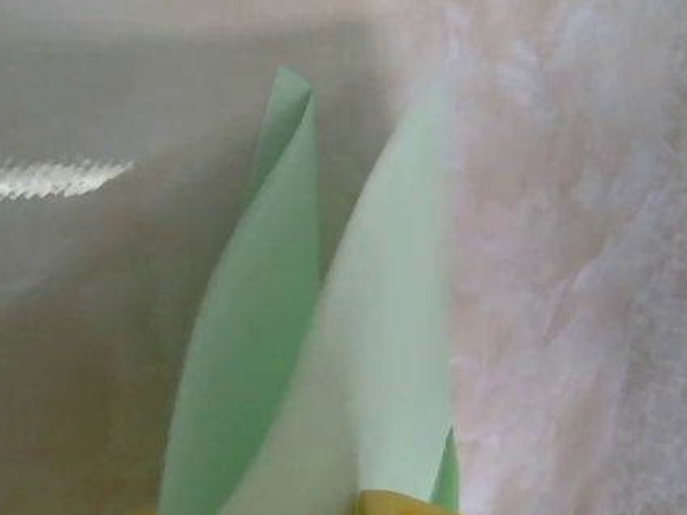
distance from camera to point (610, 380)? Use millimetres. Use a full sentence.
Relative to the camera, point (610, 380) sits at a depth of 257 millimetres.

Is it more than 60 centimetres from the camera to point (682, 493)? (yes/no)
no

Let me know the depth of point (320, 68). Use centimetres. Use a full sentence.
Looking through the camera, point (320, 68) is about 11.0 centimetres away.

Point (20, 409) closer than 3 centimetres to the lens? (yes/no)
no

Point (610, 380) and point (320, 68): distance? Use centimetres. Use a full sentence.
Measured point to point, point (610, 380) and point (320, 68) are 20.1 centimetres apart.

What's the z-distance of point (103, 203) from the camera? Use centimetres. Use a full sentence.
The camera is separated from point (103, 203) by 8.4 centimetres.

